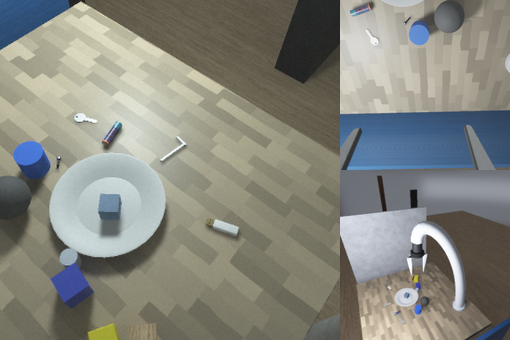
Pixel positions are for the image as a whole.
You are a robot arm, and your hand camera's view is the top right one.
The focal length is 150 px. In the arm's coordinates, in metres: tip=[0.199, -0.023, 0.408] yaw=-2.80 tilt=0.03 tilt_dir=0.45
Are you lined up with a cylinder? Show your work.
Cylinder: pixel (419, 33)
Going straight down, the gripper lands at: (424, 20)
Error right in the image ≈ -0.013 m
Error up in the image ≈ -0.018 m
Image right, in the arm's axes = (cos(yaw), sin(yaw)) = (cos(-2.80), sin(-2.80)) = (-0.942, -0.335)
Image up, in the arm's axes = (-sin(yaw), cos(yaw)) = (0.335, -0.942)
Move = error right · image right + error up · image up = -0.013 · (-0.942, -0.335) + (-0.018) · (0.335, -0.942) = (0.006, 0.021) m
New position = tip + move = (0.199, -0.023) + (0.006, 0.021) = (0.205, -0.002) m
Length of the move = √(0.006² + 0.021²) = 0.022 m
Lined up (within 0.02 m)? 0.022 ≥ 0.02, so no
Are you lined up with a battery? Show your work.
Battery: pixel (361, 10)
Going straight down, the gripper lands at: (424, 20)
Error right in the image ≈ -0.143 m
Error up in the image ≈ 0.027 m
Image right, in the arm's axes = (cos(yaw), sin(yaw)) = (cos(-2.80), sin(-2.80)) = (-0.942, -0.335)
Image up, in the arm's axes = (-sin(yaw), cos(yaw)) = (0.335, -0.942)
Move = error right · image right + error up · image up = -0.143 · (-0.942, -0.335) + 0.027 · (0.335, -0.942) = (0.144, 0.022) m
New position = tip + move = (0.199, -0.023) + (0.144, 0.022) = (0.343, -0.001) m
Length of the move = √(0.144² + 0.022²) = 0.146 m
Lined up (within 0.02 m)? 0.146 ≥ 0.02, so no
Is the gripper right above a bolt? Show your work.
Bolt: pixel (406, 21)
Going straight down, the gripper lands at: (424, 20)
Error right in the image ≈ -0.044 m
Error up in the image ≈ 0.001 m
Image right, in the arm's axes = (cos(yaw), sin(yaw)) = (cos(-2.80), sin(-2.80)) = (-0.942, -0.335)
Image up, in the arm's axes = (-sin(yaw), cos(yaw)) = (0.335, -0.942)
Move = error right · image right + error up · image up = -0.044 · (-0.942, -0.335) + 0.001 · (0.335, -0.942) = (0.042, 0.014) m
New position = tip + move = (0.199, -0.023) + (0.042, 0.014) = (0.241, -0.009) m
Length of the move = √(0.042² + 0.014²) = 0.044 m
Lined up (within 0.02 m)? 0.044 ≥ 0.02, so no
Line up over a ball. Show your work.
Ball: pixel (449, 16)
Going straight down, the gripper lands at: (424, 20)
Error right in the image ≈ 0.052 m
Error up in the image ≈ 0.021 m
Image right, in the arm's axes = (cos(yaw), sin(yaw)) = (cos(-2.80), sin(-2.80)) = (-0.942, -0.335)
Image up, in the arm's axes = (-sin(yaw), cos(yaw)) = (0.335, -0.942)
Move = error right · image right + error up · image up = 0.052 · (-0.942, -0.335) + 0.021 · (0.335, -0.942) = (-0.042, -0.037) m
New position = tip + move = (0.199, -0.023) + (-0.042, -0.037) = (0.157, -0.060) m
Length of the move = √((-0.042)² + (-0.037)²) = 0.056 m
Already lined up (within 0.02 m)? 0.056 ≥ 0.02, so no
